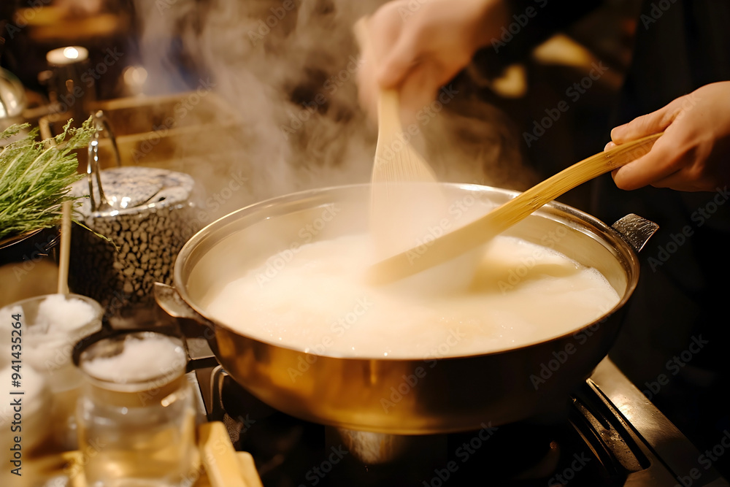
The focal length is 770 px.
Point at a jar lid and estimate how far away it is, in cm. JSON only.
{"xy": [135, 190], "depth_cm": 75.9}
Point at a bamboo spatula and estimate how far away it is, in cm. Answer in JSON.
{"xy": [506, 214], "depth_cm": 61.2}
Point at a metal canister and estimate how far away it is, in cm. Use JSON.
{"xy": [131, 235], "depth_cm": 72.8}
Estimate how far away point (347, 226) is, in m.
0.780
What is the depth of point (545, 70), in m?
1.027
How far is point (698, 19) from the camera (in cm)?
78.0
